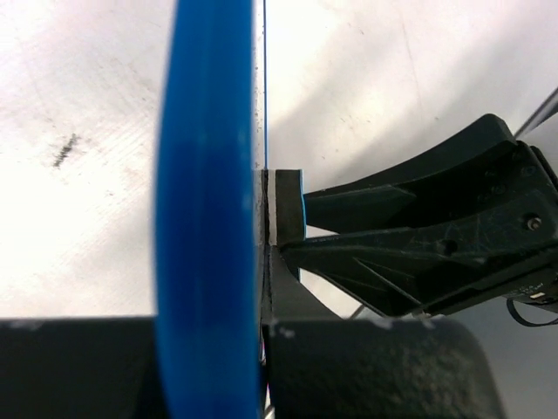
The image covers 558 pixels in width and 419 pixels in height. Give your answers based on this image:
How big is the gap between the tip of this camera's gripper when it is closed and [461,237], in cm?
8.7

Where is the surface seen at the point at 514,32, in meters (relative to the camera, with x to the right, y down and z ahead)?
(0.309, -0.234, 0.441)

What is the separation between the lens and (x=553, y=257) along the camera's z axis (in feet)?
0.470

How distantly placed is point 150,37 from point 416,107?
282 mm

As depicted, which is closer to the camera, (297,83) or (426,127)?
(297,83)

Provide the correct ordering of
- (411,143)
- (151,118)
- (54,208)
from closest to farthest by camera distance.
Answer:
(54,208) → (151,118) → (411,143)

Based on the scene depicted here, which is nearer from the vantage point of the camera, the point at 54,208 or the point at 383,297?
the point at 383,297

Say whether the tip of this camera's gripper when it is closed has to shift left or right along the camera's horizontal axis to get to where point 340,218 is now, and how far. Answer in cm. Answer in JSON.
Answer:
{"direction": "right", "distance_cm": 4.1}

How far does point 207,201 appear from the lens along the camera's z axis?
0.060m

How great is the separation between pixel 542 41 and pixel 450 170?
1.469 ft

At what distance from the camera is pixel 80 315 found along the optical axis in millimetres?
267

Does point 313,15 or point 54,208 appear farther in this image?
point 313,15

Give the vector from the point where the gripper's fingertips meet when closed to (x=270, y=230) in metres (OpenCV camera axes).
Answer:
(0.002, -0.008, 0.025)

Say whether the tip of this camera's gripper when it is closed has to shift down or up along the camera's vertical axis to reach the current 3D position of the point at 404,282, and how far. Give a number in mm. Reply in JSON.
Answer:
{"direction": "down", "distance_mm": 20}

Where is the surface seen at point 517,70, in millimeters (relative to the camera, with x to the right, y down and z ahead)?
(315, -188, 445)

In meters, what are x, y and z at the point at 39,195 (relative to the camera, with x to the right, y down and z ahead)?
(-0.178, -0.014, 0.253)

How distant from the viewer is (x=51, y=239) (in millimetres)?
257

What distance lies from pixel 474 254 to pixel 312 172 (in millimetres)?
206

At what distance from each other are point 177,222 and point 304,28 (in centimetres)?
32.7

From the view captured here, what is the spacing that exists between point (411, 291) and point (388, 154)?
22.1 cm

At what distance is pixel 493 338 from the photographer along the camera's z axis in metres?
0.445

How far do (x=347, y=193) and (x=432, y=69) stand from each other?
289 mm

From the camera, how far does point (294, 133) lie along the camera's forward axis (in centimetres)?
32.9

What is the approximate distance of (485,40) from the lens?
42.0 centimetres

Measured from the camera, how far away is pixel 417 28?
1.247 ft

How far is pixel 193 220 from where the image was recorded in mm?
60

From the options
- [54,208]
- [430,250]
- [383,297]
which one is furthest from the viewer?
[54,208]
